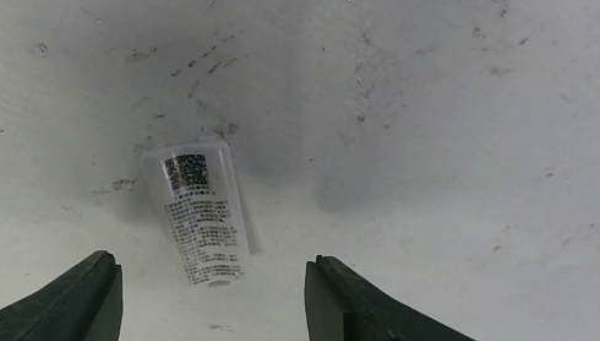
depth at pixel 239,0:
111 millimeters.
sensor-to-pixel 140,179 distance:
143 millimeters.
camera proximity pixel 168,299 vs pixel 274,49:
Pixel 274,49.
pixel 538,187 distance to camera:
175 millimeters.
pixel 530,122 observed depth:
152 millimeters.
